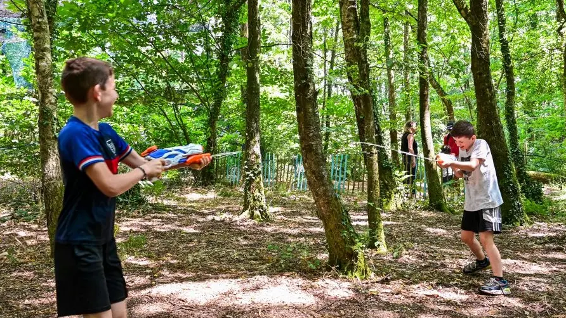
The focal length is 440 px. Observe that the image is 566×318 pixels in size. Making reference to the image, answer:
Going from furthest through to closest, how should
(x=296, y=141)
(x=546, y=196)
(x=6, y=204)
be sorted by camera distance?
(x=296, y=141) → (x=546, y=196) → (x=6, y=204)

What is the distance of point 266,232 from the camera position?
7466 mm

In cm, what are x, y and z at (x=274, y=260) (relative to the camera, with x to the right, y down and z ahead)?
(-11, 128, 553)

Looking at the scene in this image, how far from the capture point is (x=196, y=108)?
12758mm

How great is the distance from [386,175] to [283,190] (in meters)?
4.86

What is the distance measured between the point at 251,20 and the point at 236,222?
3.89 metres

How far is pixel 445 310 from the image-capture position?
3.89 metres

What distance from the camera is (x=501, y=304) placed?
13.4ft

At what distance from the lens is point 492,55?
1476cm

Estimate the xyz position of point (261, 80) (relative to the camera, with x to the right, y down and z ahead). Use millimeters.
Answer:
(-573, -2118, 11781)

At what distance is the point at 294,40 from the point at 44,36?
287 cm

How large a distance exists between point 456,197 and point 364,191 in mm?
2834

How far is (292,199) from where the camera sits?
11.7m

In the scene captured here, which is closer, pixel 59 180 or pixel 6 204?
pixel 59 180

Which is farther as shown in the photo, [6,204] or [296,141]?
[296,141]

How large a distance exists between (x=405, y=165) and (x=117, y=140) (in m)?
11.4

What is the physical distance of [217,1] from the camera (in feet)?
32.4

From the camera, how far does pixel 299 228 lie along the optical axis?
7.74 m

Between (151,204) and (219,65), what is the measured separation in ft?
13.2

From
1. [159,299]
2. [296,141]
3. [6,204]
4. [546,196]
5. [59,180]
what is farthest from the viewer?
[296,141]

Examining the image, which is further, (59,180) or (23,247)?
(23,247)

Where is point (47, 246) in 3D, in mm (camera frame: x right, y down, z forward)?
(-3318, 1232, 6184)

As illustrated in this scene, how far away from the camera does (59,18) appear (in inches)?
328
